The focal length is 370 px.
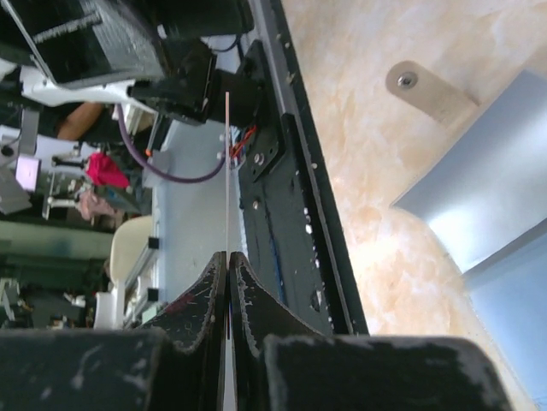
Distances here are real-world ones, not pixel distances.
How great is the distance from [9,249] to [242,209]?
4933 mm

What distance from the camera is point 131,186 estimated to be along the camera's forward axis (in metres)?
3.455

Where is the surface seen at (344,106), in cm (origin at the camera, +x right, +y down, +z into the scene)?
(6.1, -8.6, 33.0)

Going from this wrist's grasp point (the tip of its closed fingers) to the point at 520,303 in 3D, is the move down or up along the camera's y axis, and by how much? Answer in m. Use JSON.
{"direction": "down", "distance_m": 0.023}

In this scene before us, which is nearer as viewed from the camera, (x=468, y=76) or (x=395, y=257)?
(x=468, y=76)

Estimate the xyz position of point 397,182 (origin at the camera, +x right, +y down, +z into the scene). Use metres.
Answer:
(0.086, -0.016, 0.266)

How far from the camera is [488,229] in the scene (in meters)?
0.199

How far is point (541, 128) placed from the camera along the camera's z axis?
0.176m

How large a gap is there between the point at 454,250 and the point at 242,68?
0.388 m

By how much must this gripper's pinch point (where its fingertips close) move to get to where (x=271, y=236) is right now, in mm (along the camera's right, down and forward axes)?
(15, 12, 250)

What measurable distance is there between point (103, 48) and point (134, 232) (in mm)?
1509

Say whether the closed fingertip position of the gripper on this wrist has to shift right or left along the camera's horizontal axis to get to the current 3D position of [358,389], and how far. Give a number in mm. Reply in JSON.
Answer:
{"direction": "right", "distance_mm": 25}

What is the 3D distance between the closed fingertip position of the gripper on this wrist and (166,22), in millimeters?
122

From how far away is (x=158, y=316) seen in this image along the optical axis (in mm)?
82

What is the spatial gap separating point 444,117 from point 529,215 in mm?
82

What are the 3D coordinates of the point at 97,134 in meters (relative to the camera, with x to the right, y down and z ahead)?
(-0.723, -0.294, 1.458)

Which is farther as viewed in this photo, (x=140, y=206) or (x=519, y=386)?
(x=140, y=206)

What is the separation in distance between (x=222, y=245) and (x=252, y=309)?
42.3cm

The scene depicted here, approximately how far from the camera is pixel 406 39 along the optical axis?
27.9 cm

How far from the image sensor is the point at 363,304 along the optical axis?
277mm

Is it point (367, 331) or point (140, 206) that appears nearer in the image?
point (367, 331)

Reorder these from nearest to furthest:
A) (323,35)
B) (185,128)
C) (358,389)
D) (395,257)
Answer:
(358,389), (395,257), (323,35), (185,128)

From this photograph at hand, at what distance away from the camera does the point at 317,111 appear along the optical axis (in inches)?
14.41

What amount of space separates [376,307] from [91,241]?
521.4 centimetres

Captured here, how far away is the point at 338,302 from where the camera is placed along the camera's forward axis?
1.006 ft

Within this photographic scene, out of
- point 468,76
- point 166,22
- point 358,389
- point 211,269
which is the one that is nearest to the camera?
point 358,389

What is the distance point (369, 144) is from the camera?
0.297m
